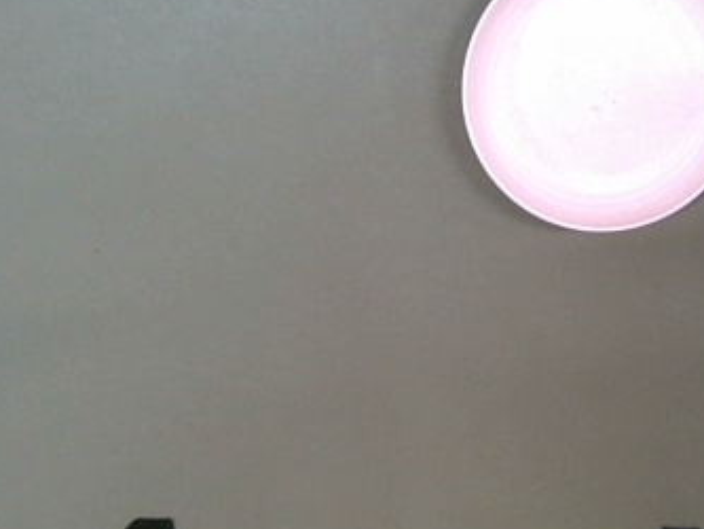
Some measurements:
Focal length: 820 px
Comparing the surface at (442, 20) and the surface at (548, 489), the more distant object is the surface at (548, 489).
From the viewpoint of this photo, the surface at (512, 64) is 566 mm away.
From where the picture was taken, the surface at (519, 155) is about 580 mm away.
The 3D distance between the surface at (512, 64) and the surface at (548, 489) comes to 346 mm.
The surface at (614, 144) and the surface at (189, 168) sit about 317 mm from each other.
The surface at (614, 144) sits 572 mm from the camera.
